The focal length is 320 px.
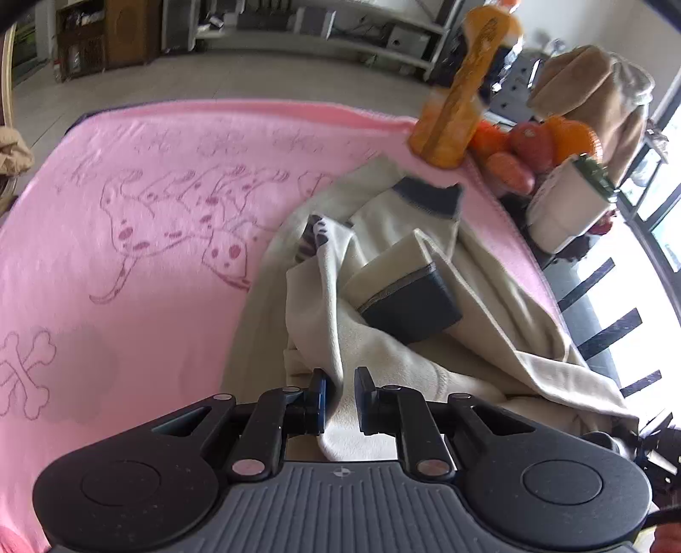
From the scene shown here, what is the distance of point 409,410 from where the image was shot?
8.7 centimetres

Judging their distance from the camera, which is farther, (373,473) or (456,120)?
(456,120)

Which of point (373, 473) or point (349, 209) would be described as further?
point (349, 209)

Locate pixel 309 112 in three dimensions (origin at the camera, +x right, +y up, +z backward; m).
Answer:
(-0.051, 0.276, -0.404)

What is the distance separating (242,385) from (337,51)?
88.35 inches

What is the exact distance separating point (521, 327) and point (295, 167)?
31.2cm

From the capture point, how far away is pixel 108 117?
33.1 cm

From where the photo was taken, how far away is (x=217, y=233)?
10.95 inches

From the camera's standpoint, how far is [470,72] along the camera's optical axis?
31.6cm

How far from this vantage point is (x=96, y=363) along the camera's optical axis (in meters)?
0.19

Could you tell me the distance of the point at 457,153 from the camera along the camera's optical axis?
1.317 feet

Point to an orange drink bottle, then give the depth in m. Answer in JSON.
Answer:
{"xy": [460, 106], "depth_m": 0.351}

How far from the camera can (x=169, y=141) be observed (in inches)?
13.21

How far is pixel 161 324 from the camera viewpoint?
219mm

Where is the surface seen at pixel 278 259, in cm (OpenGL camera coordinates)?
(-5.8, 3.6, -27.5)

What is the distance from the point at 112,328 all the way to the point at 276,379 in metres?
0.14

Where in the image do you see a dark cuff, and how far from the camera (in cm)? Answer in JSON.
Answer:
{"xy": [413, 306], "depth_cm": 20.9}

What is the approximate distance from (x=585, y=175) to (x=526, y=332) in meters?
0.24

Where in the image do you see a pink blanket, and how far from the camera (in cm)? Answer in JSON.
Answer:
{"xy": [128, 255], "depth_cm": 24.1}

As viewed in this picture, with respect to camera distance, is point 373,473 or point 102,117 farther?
point 102,117
